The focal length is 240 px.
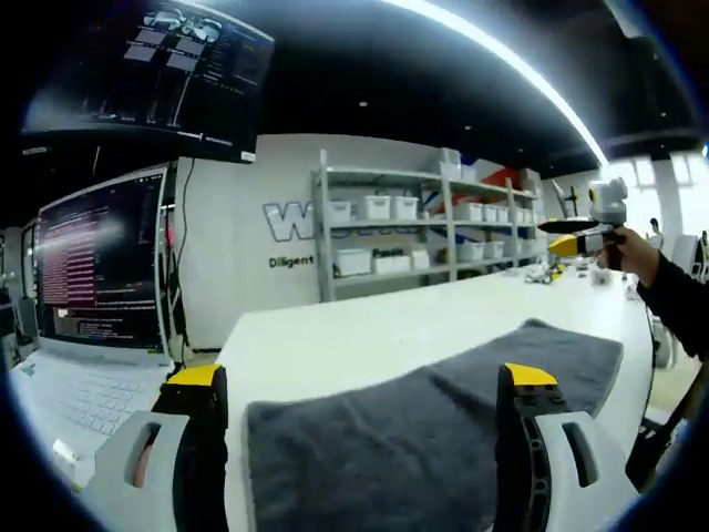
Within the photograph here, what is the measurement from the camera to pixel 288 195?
2.654 meters

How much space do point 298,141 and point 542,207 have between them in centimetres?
489.8

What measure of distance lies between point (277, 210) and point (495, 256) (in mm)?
3192

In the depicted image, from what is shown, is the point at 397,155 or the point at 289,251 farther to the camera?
the point at 397,155

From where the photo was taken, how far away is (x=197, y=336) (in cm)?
209.9

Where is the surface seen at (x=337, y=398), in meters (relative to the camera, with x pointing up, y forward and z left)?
(-0.225, 0.355, 0.036)

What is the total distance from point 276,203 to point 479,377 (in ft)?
8.905

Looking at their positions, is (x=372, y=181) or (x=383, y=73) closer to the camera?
(x=383, y=73)

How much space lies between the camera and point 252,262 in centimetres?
250.1

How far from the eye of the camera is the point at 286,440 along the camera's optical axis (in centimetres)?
24.4

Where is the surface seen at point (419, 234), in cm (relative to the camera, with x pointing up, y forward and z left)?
(45.5, 330.2, -87.7)

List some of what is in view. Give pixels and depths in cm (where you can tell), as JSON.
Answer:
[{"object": "overhead monitor", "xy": [155, 67]}, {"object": "laptop", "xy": [94, 298]}, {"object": "white table", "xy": [366, 334], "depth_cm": 67.4}, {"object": "towel", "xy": [422, 432], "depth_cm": 25.0}]

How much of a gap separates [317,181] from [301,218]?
1.610 feet

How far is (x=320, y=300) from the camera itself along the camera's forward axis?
282.8cm

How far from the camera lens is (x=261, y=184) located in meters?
2.526

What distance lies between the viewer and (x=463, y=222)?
2825 mm

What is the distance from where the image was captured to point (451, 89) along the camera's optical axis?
204.6 cm

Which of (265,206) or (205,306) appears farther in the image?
(265,206)
